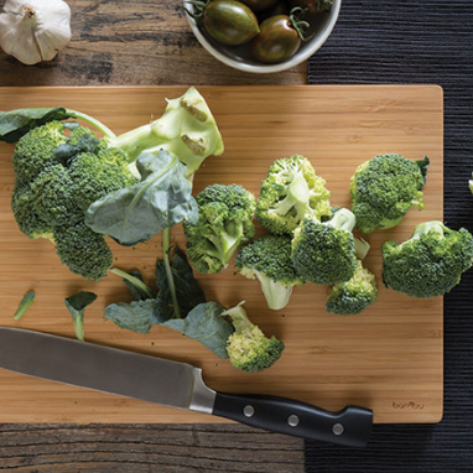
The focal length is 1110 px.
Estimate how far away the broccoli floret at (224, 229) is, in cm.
79.4
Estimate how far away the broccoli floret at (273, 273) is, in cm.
79.8
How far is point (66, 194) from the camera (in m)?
0.774
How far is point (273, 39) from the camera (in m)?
0.783
